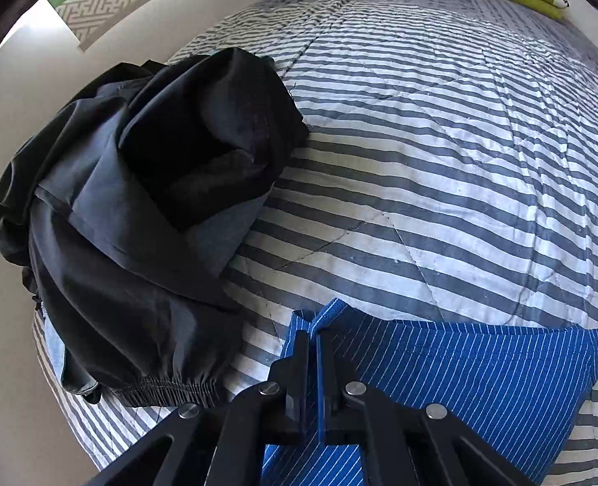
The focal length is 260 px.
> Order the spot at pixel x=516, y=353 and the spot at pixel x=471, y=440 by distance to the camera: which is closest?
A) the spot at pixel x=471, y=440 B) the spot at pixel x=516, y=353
A) the spot at pixel x=471, y=440
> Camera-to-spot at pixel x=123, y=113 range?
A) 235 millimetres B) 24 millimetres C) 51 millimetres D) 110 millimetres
D) 110 millimetres
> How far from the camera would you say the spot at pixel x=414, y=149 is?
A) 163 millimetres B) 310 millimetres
A) 163 millimetres
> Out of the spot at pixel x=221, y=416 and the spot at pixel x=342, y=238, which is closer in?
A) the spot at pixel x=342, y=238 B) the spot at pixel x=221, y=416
B) the spot at pixel x=221, y=416
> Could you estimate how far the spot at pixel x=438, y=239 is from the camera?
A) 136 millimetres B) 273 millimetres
A) 136 millimetres
